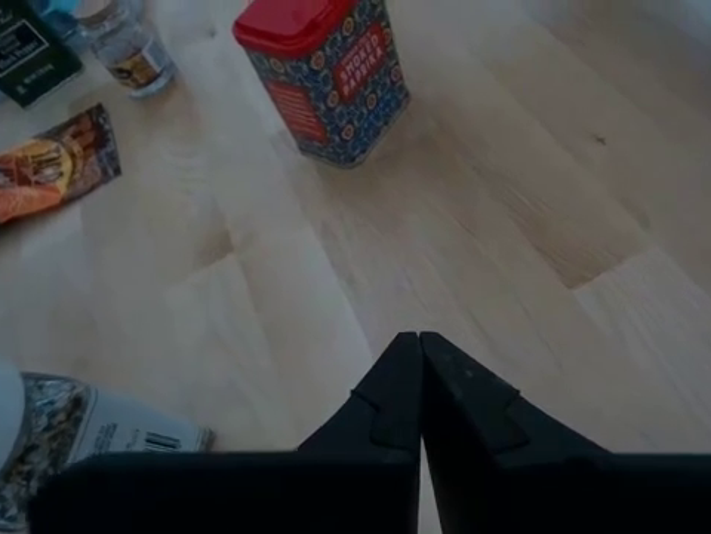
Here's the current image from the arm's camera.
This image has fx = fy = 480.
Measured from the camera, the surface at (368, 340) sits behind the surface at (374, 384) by 142 mm.
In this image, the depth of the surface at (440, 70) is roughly 287 mm.
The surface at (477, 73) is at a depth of 278 mm.
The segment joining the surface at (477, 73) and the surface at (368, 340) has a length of 171 mm.
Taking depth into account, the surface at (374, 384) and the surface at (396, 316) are 144 mm apart.
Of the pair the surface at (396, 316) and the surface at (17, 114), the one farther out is the surface at (17, 114).
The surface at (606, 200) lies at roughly 220 mm from the camera.
